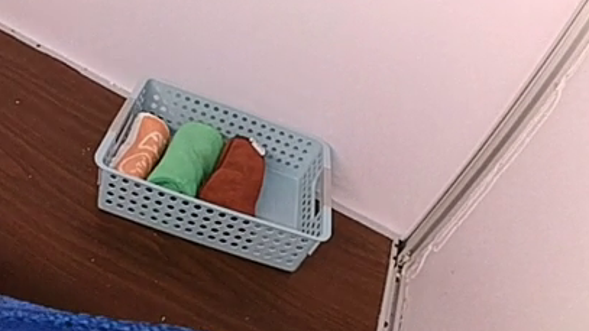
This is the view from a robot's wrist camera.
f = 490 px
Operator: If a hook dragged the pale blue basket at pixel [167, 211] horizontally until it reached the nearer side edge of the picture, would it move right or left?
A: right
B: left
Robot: B
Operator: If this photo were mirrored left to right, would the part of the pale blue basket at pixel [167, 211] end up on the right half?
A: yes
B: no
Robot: A
